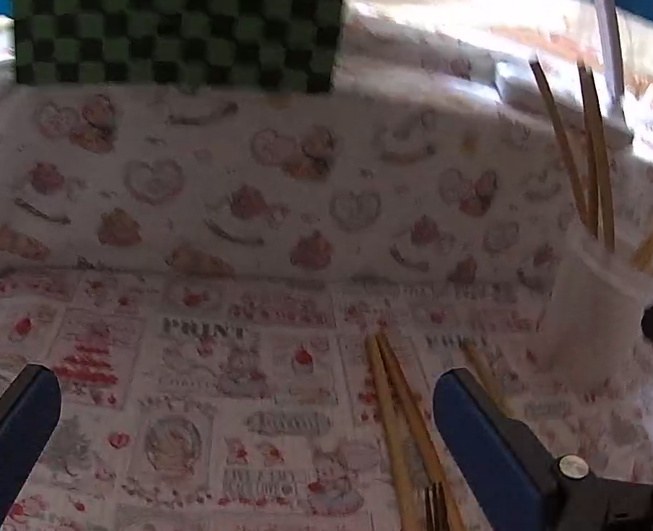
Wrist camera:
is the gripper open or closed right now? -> it's open
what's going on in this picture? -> a gripper is over a surface covered in printed fabric, with wooden sticks and a fork lying on it and a whitish cup holding more sticks on the right.
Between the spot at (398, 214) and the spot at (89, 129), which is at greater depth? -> the spot at (398, 214)
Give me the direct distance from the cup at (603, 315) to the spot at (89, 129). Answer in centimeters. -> 34.1 cm
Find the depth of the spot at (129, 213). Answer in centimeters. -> 26.0 cm
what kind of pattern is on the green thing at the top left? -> a black and green checkerboard
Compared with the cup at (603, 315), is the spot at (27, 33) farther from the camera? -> no
